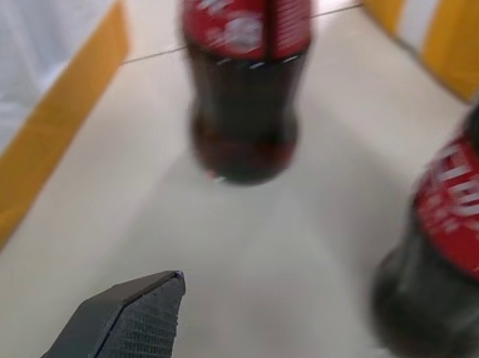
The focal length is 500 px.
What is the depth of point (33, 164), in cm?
22.9
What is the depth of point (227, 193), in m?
0.25
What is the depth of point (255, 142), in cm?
22.3
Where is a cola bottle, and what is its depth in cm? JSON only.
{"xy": [246, 14], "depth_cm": 16.8}
